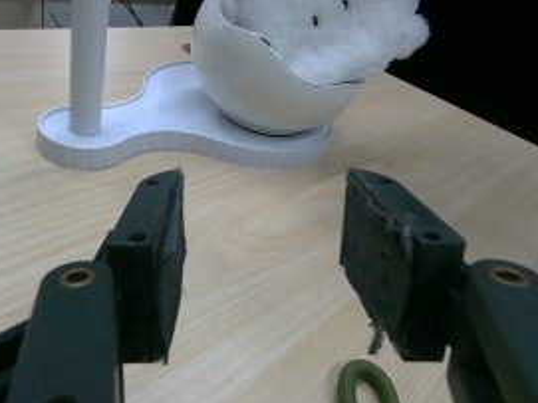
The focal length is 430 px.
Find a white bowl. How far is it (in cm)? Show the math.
Position in the image: (269, 102)
Edge pixels: (192, 32), (328, 122)
Size in the image = sqrt((328 - 192)^2 + (122 - 32)^2) = 163 px
Physical size: about 11.8 cm
Distance = focal length * physical size / size in the image = 430 * 11.8 / 163 = 31.1 cm
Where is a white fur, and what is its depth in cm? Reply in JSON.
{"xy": [372, 32], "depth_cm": 30.2}
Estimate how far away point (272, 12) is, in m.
0.281
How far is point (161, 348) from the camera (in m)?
0.078
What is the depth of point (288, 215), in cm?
27.7
